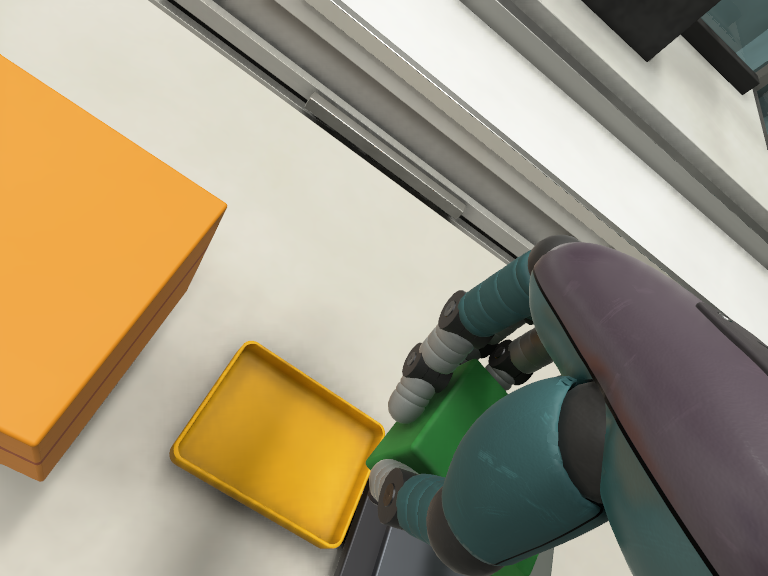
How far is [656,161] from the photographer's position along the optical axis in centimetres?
86.1

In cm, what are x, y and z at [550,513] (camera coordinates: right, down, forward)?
(3.1, 4.2, 9.4)

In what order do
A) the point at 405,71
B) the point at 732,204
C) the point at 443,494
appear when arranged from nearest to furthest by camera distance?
1. the point at 443,494
2. the point at 405,71
3. the point at 732,204

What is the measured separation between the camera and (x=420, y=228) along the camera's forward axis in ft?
2.037

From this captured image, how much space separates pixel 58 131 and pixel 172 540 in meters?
0.279

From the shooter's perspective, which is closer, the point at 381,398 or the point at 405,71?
the point at 381,398

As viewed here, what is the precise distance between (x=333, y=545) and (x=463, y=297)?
0.984 ft

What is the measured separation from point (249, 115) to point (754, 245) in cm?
91.0

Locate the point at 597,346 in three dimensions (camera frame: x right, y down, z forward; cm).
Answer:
(4.1, 1.1, 9.6)

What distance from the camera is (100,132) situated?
0.264 metres

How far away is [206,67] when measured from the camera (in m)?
0.556

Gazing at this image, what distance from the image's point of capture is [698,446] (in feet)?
0.235

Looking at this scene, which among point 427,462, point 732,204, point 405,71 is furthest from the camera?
point 732,204

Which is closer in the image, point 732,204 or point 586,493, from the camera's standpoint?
point 586,493

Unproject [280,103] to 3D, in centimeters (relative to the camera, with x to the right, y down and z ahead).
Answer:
(-12.1, -21.6, 59.0)

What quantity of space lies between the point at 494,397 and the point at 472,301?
0.051 metres

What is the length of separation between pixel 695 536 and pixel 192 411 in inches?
15.41

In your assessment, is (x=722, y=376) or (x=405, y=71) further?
(x=405, y=71)

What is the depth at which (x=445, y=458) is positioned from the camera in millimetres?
171

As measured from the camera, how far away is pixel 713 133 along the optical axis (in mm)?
968

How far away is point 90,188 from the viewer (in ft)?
0.816

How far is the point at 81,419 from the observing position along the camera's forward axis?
0.271 meters

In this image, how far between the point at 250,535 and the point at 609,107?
803mm
